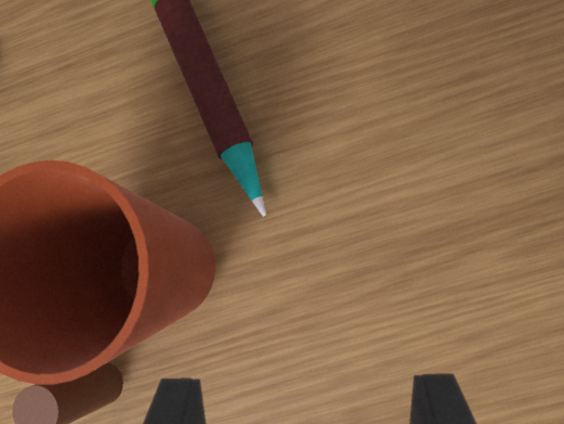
**Question:** the depth at the surface at column 391, row 378? No need to be exact.
**Answer:** 24 cm

**Question:** In this image, which is closer: the surface at column 269, row 203 or the cylinder at column 65, row 400?
**Answer:** The cylinder at column 65, row 400

**Question:** distance from camera to the cup at column 69, row 271? No need to be exact.
**Answer:** 23 cm

**Question:** Tell me the distance from the viewpoint to the marker at column 205, row 80. No need to be exact.
**Answer:** 25 cm

**Question:** The surface at column 214, row 28 or the surface at column 79, row 235: which one is nearer the camera?
**Answer:** The surface at column 79, row 235

**Question:** Calculate the distance from the cylinder at column 65, row 400 to the surface at column 214, row 28. No need to be exact.
**Answer:** 18 cm

